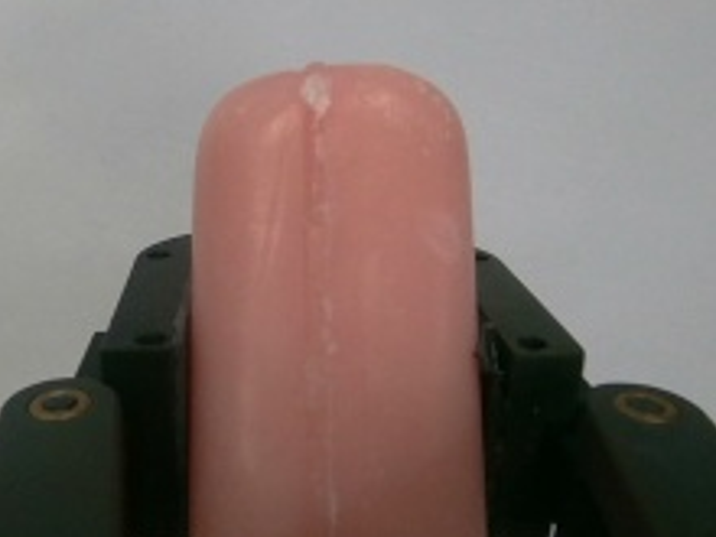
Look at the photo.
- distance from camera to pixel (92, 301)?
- 16.6 centimetres.
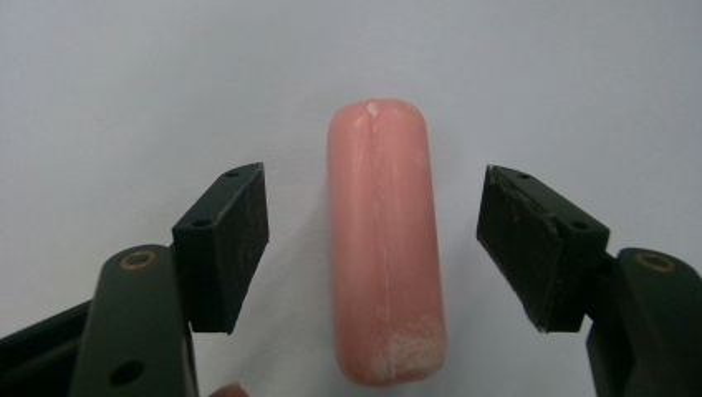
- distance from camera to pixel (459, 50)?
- 16.9 centimetres.
